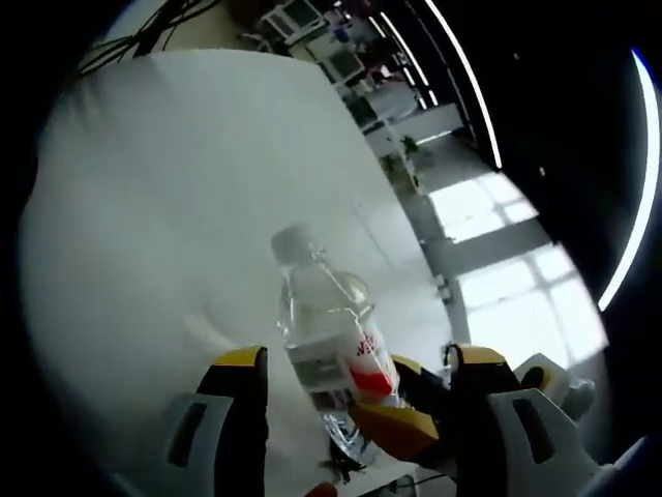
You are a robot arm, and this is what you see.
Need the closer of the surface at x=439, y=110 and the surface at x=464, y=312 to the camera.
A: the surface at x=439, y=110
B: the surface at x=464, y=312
B
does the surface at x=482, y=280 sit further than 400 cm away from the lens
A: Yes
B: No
B
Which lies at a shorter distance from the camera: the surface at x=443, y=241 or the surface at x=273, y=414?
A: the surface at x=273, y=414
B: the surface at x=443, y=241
A
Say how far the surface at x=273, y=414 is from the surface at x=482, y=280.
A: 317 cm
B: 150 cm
A
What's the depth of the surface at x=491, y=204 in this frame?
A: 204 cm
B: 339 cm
B
